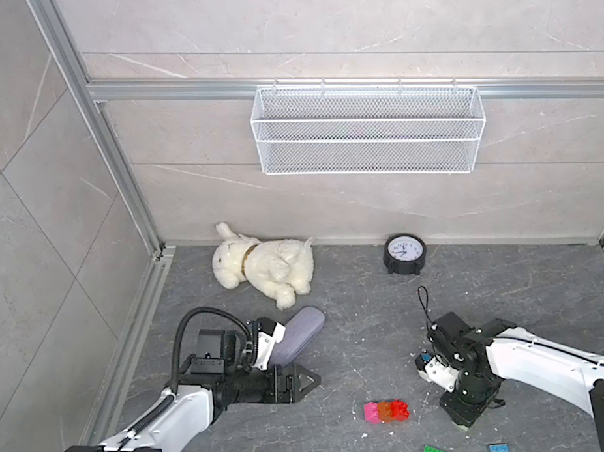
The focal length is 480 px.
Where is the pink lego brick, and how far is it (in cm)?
(370, 412), 90.3 cm
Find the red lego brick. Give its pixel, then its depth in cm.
(399, 410), 90.8 cm
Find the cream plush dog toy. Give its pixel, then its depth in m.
(280, 269), 1.032 m
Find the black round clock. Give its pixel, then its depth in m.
(405, 253), 1.174 m
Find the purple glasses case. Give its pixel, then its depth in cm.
(301, 324), 103.7 cm
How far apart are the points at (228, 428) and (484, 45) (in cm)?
87.3
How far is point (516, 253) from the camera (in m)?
1.213
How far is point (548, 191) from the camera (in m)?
1.154
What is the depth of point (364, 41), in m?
0.874
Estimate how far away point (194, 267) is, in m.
1.189
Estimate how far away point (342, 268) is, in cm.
118.1
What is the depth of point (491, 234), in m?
1.263
